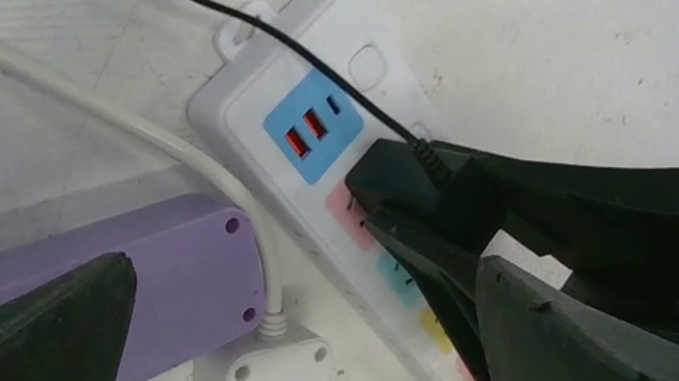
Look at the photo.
### If the photo were flipped upside down, which of the purple power strip at (188, 238) or the white power strip at (283, 128) would end up nearer the bottom edge?
the white power strip

### Trimming the image from the bottom edge upward, which of the white power strip at (283, 128) or the purple power strip at (188, 238) stays visible longer?
the white power strip

